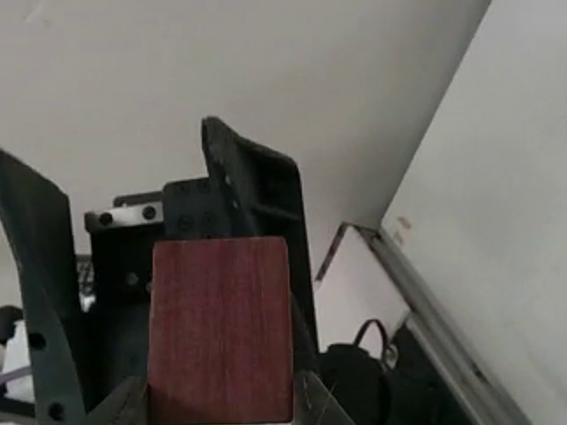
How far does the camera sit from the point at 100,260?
313 millimetres

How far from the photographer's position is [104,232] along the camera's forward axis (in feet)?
1.017

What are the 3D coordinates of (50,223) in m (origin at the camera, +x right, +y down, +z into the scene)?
(-0.091, 0.005, 0.267)

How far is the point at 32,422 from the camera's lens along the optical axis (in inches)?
21.35

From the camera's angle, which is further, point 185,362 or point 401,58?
point 401,58

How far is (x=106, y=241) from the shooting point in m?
0.313

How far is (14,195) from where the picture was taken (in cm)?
23.9

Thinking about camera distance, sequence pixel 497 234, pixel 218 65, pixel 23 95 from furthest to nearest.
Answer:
pixel 218 65 → pixel 23 95 → pixel 497 234

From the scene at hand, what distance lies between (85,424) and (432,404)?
1.976 ft

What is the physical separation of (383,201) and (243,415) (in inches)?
31.59

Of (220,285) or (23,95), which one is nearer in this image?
(220,285)

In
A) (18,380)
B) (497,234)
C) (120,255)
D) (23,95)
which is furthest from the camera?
(23,95)

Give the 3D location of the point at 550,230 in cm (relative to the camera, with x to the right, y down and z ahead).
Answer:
(22.4, 1.7, 59.6)

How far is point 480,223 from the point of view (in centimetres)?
68.3

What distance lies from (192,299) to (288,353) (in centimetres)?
2.4

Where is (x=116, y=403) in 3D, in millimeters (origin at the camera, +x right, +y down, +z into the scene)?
(-29, 33, 118)

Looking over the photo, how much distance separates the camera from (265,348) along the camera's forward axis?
5.57 inches

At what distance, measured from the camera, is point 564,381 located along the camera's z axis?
21.30 inches

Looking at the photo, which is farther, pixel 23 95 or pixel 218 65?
pixel 218 65

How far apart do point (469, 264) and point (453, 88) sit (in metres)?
0.207

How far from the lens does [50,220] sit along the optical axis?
26.8 centimetres

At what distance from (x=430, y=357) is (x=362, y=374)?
0.102 meters

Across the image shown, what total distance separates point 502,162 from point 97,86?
418 mm
